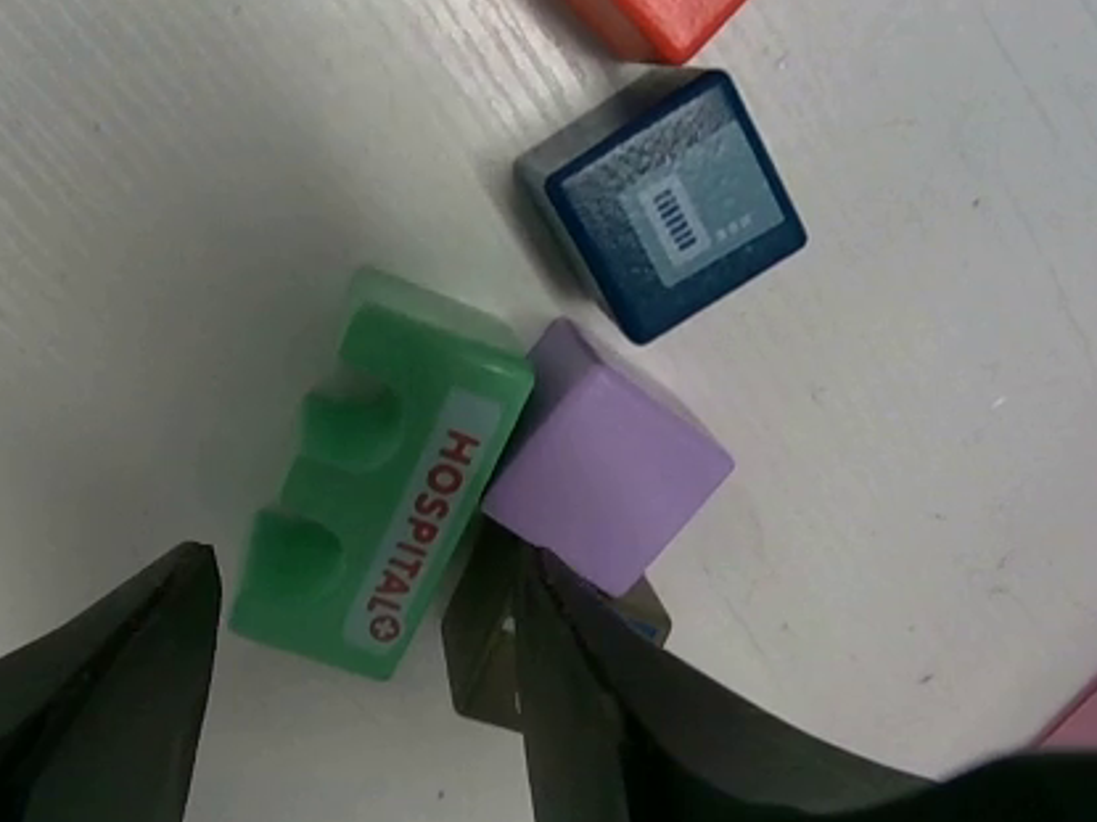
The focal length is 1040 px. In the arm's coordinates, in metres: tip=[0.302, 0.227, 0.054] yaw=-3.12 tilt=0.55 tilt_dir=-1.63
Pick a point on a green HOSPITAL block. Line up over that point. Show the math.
Green HOSPITAL block: pixel (350, 551)
Spot straight below the gripper: (363, 527)
Error right in the picture ~ -0.002 m
Error up in the picture ~ -0.004 m
Picture right, in the arm's axes = (cos(yaw), sin(yaw)) = (cos(-3.12), sin(-3.12)) = (-1.000, -0.022)
Picture up, in the arm's axes = (-sin(yaw), cos(yaw)) = (0.022, -1.000)
Move = error right * picture right + error up * picture up = -0.002 * (-1.000, -0.022) + (-0.004) * (0.022, -1.000) = (0.002, 0.004) m
Goal = tip + move = (0.302, 0.227) + (0.002, 0.004) = (0.304, 0.231) m
Length of the move = sqrt(0.002**2 + 0.004**2) = 0.004 m
Lined up before the move (within 0.02 m)? 0.004 < 0.02, so yes
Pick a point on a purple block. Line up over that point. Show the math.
Purple block: pixel (609, 466)
Spot straight below the gripper: (363, 527)
Error right in the picture ~ 0.038 m
Error up in the picture ~ 0.009 m
Picture right, in the arm's axes = (cos(yaw), sin(yaw)) = (cos(-3.12), sin(-3.12)) = (-1.000, -0.022)
Picture up, in the arm's axes = (-sin(yaw), cos(yaw)) = (0.022, -1.000)
Move = error right * picture right + error up * picture up = 0.038 * (-1.000, -0.022) + 0.009 * (0.022, -1.000) = (-0.038, -0.010) m
Goal = tip + move = (0.302, 0.227) + (-0.038, -0.010) = (0.264, 0.217) m
Length of the move = sqrt((-0.038)**2 + (-0.010)**2) = 0.039 m
Lined up before the move (within 0.02 m)? 0.039 >= 0.02, so no
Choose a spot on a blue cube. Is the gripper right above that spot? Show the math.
Blue cube: pixel (667, 202)
Spot straight below the gripper: (363, 527)
Error right in the picture ~ 0.043 m
Error up in the picture ~ 0.050 m
Picture right, in the arm's axes = (cos(yaw), sin(yaw)) = (cos(-3.12), sin(-3.12)) = (-1.000, -0.022)
Picture up, in the arm's axes = (-sin(yaw), cos(yaw)) = (0.022, -1.000)
Move = error right * picture right + error up * picture up = 0.043 * (-1.000, -0.022) + 0.050 * (0.022, -1.000) = (-0.042, -0.051) m
Goal = tip + move = (0.302, 0.227) + (-0.042, -0.051) = (0.260, 0.176) m
Length of the move = sqrt((-0.042)**2 + (-0.051)**2) = 0.066 m
Lined up (within 0.02 m)? 0.066 >= 0.02, so no
